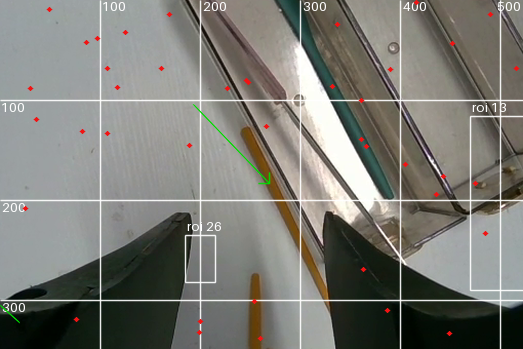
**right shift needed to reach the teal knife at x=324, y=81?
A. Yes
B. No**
A

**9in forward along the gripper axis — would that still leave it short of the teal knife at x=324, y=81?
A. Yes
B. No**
B

